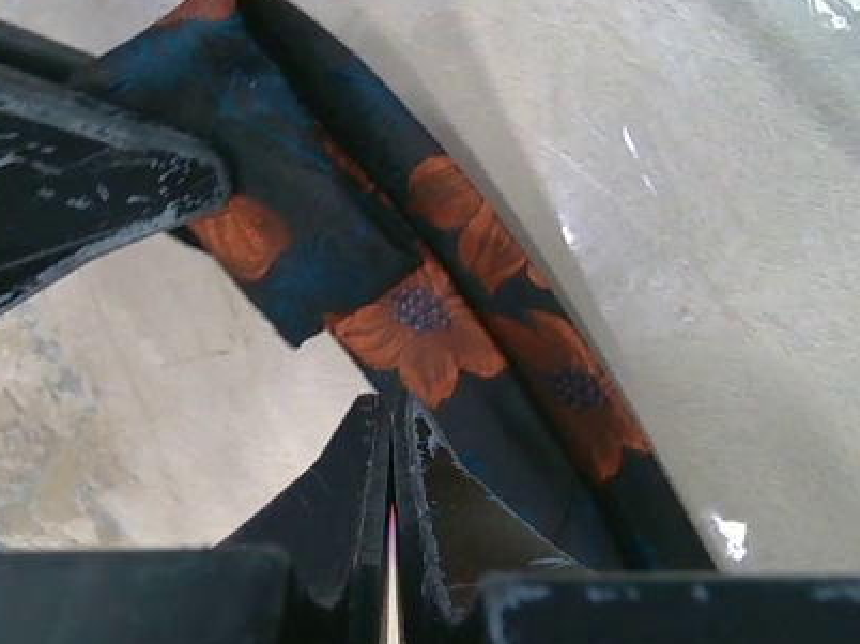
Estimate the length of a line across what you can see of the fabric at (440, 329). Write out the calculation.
Actual size ≈ 13.9 cm
Edges: (156, 23), (651, 556)
Apparent size = √((651 − 156)² + (556 − 23)²) = 727 px
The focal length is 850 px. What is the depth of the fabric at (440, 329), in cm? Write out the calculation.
Distance = focal length × actual size / apparent size = 850 × 13.9 / 727 = 16.3 cm
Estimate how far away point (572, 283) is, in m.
0.183
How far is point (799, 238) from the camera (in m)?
0.160
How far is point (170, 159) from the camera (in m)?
0.148
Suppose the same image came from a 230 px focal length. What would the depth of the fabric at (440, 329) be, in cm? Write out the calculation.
Distance = focal length × actual size / apparent size = 230 × 13.9 / 727 = 4.4 cm
